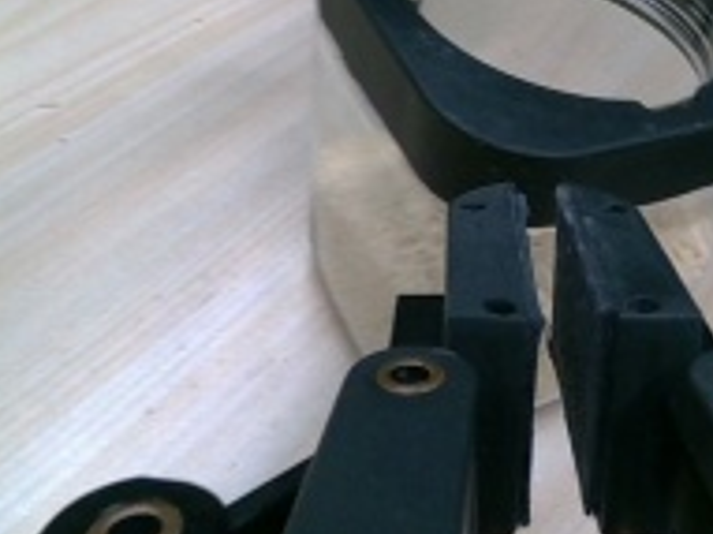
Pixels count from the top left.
Could you estimate how far point (625, 244) is from the camera, in centimeters?

8.5 cm

How far into the scene is point (132, 136), counting from the camera, in centimeters?

22.3 cm

Tell me how far into the scene point (46, 364) sits, measured from the camera. (in centimeters)

17.8 cm

how far away is point (561, 464) from the camera in this shot
(in centimeters)

16.8 cm

Q: distance between point (132, 136) and point (225, 491), in centimeters?

10.4 cm

